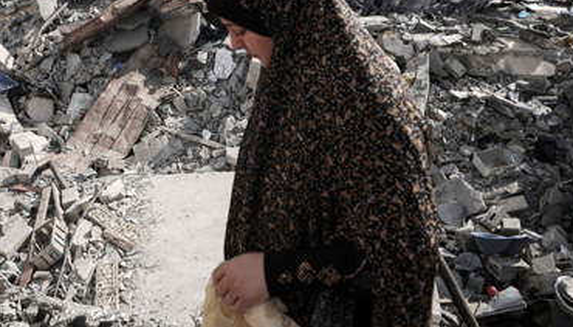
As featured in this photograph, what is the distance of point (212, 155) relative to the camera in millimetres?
6687

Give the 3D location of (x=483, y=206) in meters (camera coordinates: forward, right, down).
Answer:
(5.69, 2.07, 0.44)

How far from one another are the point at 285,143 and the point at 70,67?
7.41m

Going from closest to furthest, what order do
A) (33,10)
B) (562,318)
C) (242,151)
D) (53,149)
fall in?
(242,151) < (562,318) < (53,149) < (33,10)

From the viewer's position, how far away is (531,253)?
4.88m

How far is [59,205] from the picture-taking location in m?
4.90

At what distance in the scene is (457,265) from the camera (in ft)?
15.8

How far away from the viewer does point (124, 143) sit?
22.8 ft

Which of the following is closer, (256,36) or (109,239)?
(256,36)

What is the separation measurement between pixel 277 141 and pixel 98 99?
6.50 m

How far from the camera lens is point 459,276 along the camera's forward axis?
15.8 ft

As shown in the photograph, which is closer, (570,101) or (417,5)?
(570,101)

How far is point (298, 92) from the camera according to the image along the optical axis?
1463 mm

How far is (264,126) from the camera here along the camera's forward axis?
1.56 m

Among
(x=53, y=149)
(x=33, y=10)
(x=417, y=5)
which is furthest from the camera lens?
(x=417, y=5)

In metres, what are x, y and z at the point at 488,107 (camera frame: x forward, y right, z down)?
(7.38, 2.80, -0.82)

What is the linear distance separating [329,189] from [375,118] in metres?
0.25

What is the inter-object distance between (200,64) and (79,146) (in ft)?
8.31

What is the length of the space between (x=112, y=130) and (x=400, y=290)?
6.33 metres

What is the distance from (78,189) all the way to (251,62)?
3614mm

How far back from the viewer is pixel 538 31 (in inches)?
355

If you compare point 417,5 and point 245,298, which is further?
point 417,5

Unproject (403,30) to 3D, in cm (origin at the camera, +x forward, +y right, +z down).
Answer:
(915, 208, -245)
